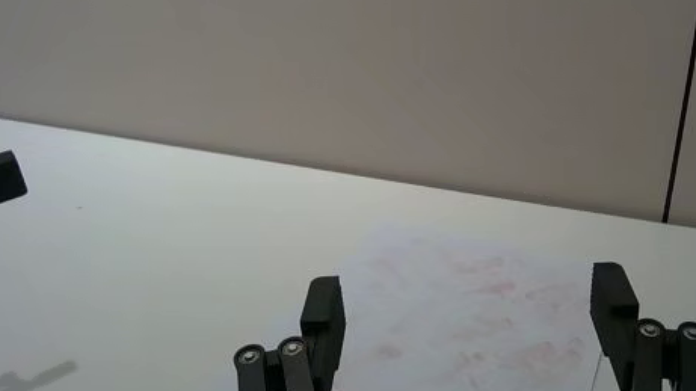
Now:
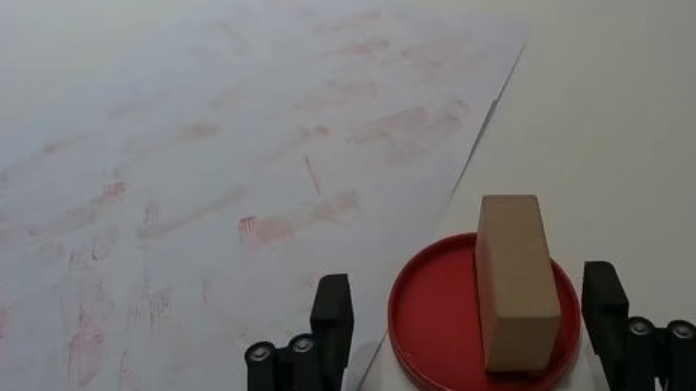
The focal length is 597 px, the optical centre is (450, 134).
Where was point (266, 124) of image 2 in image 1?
[435, 349]
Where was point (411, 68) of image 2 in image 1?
[535, 308]
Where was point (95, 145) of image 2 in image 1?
hidden
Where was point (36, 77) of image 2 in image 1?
[256, 299]
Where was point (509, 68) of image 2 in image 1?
hidden
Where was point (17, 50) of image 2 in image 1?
[236, 275]
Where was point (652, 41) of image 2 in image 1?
out of view
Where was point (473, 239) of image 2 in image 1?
out of view
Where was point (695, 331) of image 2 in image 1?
on the gripper
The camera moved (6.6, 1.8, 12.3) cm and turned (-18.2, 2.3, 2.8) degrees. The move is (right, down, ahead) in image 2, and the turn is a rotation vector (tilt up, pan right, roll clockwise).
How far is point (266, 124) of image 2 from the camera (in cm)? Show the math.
Match in image 1: (435, 349)
Lens distortion: small
Without the rotation = (435, 349) rotated by (18.2, -2.3, -2.8) degrees = (418, 152)
Shift in x = 418 - 266 = 152 px
Pixels from centre = 418 - 450 = -32 px
Depth = (focal length * move right - pixels from centre * move ahead) / shift = (597 * 6.6 - (-32) * 12.3) / 152 = (3940.2 - (-393.6)) / 152 = 4333.8 / 152 = 28.5 cm
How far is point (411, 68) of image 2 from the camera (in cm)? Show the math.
Match in image 1: (535, 308)
Lens distortion: small
Without the rotation = (535, 308) rotated by (18.2, -2.3, -2.8) degrees = (511, 110)
Shift in x = 511 - 411 = 100 px
Pixels from centre = 511 - 450 = 61 px
Depth = (focal length * move right - pixels from centre * move ahead) / shift = (597 * 6.6 - 61 * 12.3) / 100 = (3940.2 - 750.3) / 100 = 3189.9 / 100 = 31.9 cm
